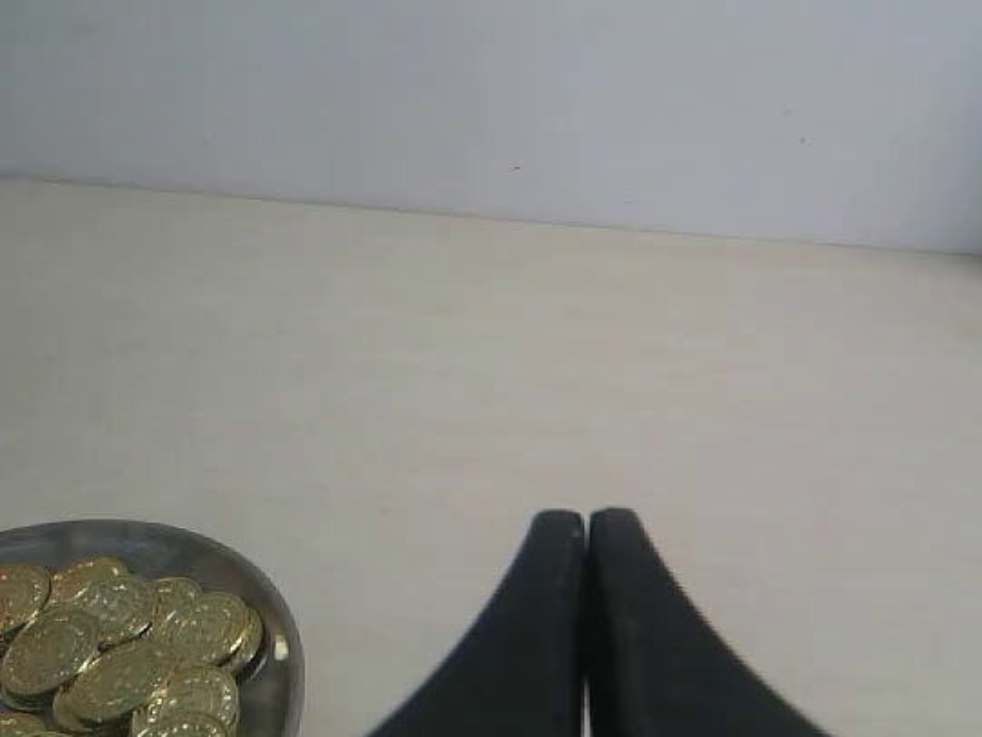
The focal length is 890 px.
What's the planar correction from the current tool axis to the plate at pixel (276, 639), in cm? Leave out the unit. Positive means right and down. -11.1, 15.1
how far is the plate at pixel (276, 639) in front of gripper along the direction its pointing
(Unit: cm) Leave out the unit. 17.3
